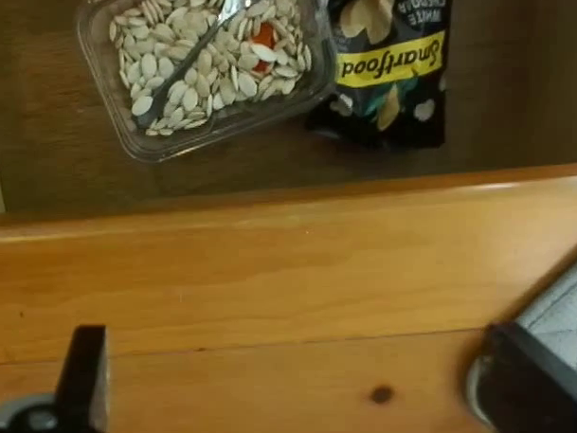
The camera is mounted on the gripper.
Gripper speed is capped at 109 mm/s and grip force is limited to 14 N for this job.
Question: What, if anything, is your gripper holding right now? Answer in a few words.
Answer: Nothing, it's empty

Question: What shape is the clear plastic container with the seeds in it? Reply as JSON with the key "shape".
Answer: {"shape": "rectangular with rounded corners"}

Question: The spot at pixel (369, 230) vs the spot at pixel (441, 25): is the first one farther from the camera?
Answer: No.

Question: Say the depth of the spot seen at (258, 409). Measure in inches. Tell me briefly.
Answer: Estimated at 17.1 inches.

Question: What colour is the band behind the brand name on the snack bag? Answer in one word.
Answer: Yellow

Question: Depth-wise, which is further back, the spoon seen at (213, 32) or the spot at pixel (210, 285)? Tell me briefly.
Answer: My answer is the spoon seen at (213, 32).

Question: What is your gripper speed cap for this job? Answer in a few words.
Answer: 109 mm/s

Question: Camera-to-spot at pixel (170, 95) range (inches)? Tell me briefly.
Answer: About 22.3 inches.

